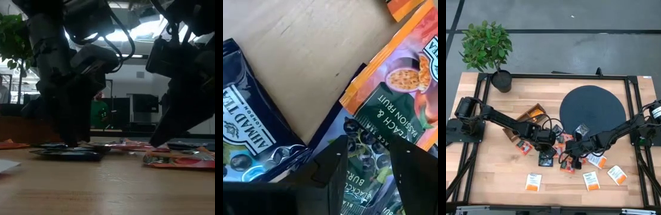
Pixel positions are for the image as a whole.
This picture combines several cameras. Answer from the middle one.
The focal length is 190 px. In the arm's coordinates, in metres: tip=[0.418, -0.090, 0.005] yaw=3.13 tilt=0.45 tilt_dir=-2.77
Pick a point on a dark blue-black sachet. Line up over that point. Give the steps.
Dark blue-black sachet: at (358, 148)
Where the gripper would land: (363, 143)
Gap right in the picture ≈ -0.003 m
Gap up in the picture ≈ -0.003 m
Picture right, in the arm's axes = (cos(yaw), sin(yaw)) = (cos(3.13), sin(3.13)) = (-1.000, 0.012)
Picture up, in the arm's axes = (-sin(yaw), cos(yaw)) = (-0.012, -1.000)
Move = gap right * picture right + gap up * picture up = -0.003 * (-1.000, 0.012) + (-0.003) * (-0.012, -1.000) = (0.003, 0.003) m
Target = tip + move = (0.418, -0.090) + (0.003, 0.003) = (0.421, -0.087) m
Length of the move = sqrt(0.003^2 + 0.003^2) = 0.004 m
Already lined up (within 0.02 m)? 0.004 < 0.02, so yes
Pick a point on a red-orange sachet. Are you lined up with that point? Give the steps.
Red-orange sachet: at (415, 89)
Where the gripper would land: (363, 143)
Gap right in the picture ≈ 0.031 m
Gap up in the picture ≈ 0.029 m
Picture right, in the arm's axes = (cos(yaw), sin(yaw)) = (cos(3.13), sin(3.13)) = (-1.000, 0.012)
Picture up, in the arm's axes = (-sin(yaw), cos(yaw)) = (-0.012, -1.000)
Move = gap right * picture right + gap up * picture up = 0.031 * (-1.000, 0.012) + 0.029 * (-0.012, -1.000) = (-0.031, -0.029) m
Target = tip + move = (0.418, -0.090) + (-0.031, -0.029) = (0.387, -0.119) m
Length of the move = sqrt((-0.031)^2 + (-0.029)^2) = 0.042 m
Lined up (within 0.02 m)? 0.042 >= 0.02, so no
